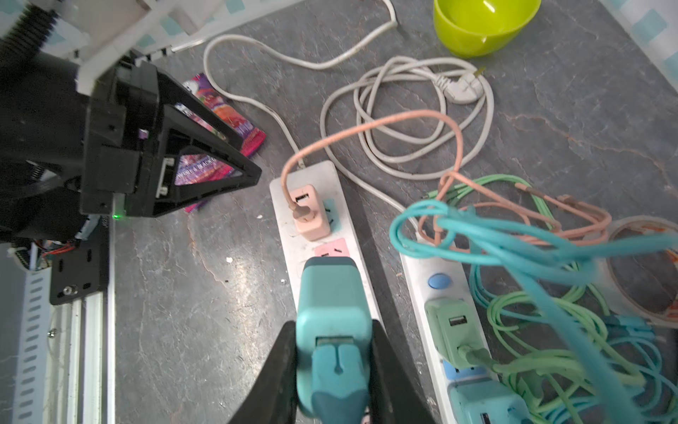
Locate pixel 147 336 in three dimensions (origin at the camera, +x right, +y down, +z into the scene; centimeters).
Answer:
(-21.6, 14.3, 27.5)

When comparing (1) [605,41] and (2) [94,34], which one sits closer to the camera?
(2) [94,34]

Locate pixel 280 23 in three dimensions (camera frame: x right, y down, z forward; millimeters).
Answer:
(-83, -267, 374)

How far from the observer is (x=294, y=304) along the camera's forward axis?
266 millimetres

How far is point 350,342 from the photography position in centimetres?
7.8

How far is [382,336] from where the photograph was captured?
0.274 ft

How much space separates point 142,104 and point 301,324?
6.00 inches

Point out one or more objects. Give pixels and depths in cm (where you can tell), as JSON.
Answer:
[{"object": "power strip", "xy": [285, 219], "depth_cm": 26.2}, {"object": "teal plug", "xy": [332, 294]}]

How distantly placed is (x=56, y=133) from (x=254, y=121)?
0.221 meters

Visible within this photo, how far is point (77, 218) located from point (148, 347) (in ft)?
0.567

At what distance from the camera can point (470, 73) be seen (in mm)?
280

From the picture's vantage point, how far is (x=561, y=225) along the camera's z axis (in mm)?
252

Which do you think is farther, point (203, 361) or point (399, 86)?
point (399, 86)

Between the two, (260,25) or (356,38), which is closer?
(356,38)

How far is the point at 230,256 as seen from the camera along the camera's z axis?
28.8cm

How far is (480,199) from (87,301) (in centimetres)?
49.1

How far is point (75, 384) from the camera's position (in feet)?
0.896

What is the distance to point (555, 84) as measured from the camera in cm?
29.4
